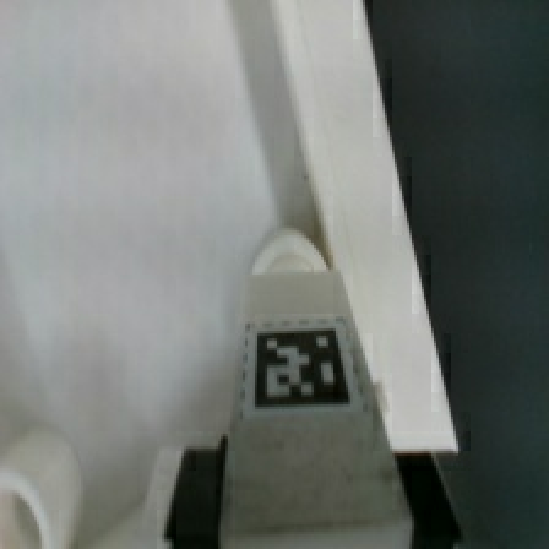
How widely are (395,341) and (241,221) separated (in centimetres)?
6.8

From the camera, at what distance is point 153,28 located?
157 millimetres

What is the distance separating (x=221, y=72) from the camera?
15.9 centimetres

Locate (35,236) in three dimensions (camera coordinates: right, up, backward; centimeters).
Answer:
(-10.1, 0.8, -16.1)

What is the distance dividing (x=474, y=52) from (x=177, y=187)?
12.8 cm

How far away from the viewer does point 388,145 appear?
0.451ft

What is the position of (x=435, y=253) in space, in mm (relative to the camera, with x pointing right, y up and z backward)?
(68, 4, -168)

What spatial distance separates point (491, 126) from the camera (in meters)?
0.165

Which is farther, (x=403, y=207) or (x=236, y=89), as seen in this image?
(x=236, y=89)

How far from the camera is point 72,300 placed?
16.4 cm

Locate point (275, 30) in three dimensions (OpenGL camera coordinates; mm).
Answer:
(-1, 55, -158)

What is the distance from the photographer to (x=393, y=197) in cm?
13.8

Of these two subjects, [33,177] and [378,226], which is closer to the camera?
[378,226]

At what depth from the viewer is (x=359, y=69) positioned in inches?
5.32

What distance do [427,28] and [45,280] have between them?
170 millimetres

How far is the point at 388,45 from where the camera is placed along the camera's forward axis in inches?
6.35

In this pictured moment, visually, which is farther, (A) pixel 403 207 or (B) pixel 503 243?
(B) pixel 503 243

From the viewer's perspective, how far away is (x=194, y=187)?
16.2cm

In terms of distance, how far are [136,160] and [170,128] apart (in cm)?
1.6

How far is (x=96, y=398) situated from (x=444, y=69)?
0.549 feet
